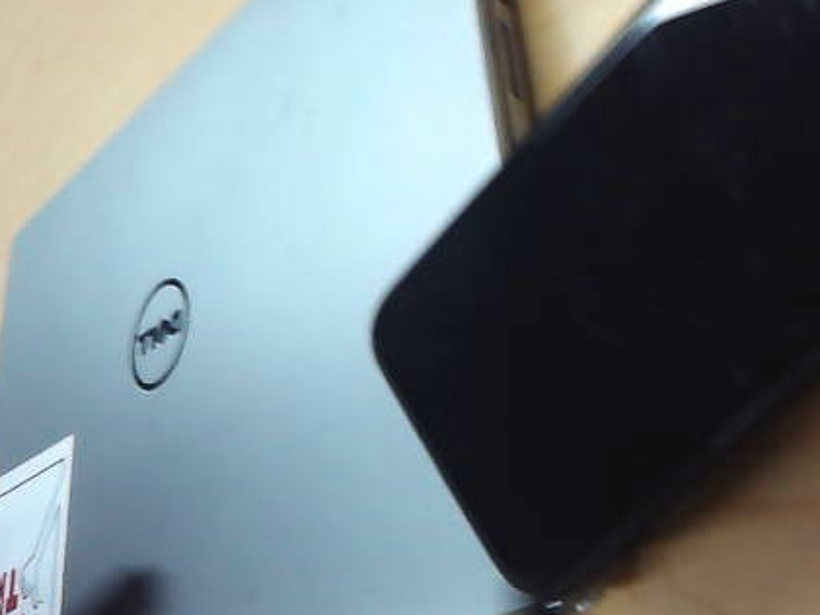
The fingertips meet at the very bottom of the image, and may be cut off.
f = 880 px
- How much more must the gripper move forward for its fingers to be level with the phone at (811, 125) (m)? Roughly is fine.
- About 0.09 meters.
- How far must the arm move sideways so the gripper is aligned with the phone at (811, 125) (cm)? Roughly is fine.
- 8 centimeters to the right.
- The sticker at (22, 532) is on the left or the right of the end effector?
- Left.
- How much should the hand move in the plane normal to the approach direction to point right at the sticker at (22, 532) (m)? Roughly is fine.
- 0.16 meters to the left / 0.20 meters down.
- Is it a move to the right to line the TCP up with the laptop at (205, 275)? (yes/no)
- No.
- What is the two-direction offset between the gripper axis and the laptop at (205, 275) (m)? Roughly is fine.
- 0.07 meters to the left / 0.08 meters down.
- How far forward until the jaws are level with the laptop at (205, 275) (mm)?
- About 191 millimeters.
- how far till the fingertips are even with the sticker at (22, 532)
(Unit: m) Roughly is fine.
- About 0.18 meters.
